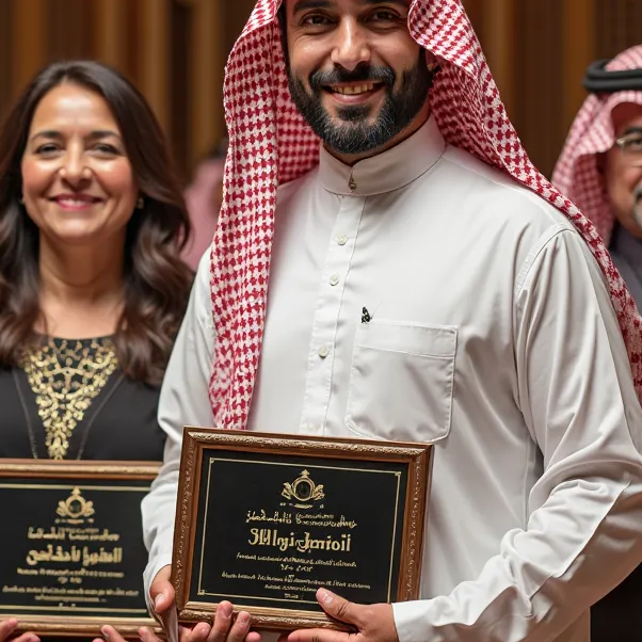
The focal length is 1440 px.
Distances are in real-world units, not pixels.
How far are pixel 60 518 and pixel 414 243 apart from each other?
30.1 inches

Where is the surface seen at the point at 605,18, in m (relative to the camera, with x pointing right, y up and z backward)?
(1.42, 1.51, -7.27)

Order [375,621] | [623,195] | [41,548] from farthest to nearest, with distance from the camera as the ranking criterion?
[623,195], [41,548], [375,621]

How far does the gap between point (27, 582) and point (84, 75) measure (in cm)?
94

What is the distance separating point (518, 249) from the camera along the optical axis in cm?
202

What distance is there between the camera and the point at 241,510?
6.40ft

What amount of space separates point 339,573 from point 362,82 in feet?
2.30

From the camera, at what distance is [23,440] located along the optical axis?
2512 millimetres

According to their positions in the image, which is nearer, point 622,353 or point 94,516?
point 622,353

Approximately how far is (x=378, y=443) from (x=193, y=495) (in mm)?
265

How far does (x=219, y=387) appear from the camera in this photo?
2.19 m

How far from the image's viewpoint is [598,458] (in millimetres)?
1915

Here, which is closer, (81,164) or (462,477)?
(462,477)

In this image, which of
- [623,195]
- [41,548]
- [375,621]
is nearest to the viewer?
[375,621]

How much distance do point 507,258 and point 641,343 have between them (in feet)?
0.96

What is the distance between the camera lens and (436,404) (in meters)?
2.01

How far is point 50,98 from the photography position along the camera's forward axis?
266 centimetres

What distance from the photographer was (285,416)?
2113 millimetres

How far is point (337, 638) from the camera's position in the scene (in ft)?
6.20

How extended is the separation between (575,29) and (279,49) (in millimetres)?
5688

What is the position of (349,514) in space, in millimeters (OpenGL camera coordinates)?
(38, -259, -1930)

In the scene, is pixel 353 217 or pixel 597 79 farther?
pixel 597 79

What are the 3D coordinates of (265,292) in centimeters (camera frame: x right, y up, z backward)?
(-8, 4, -217)
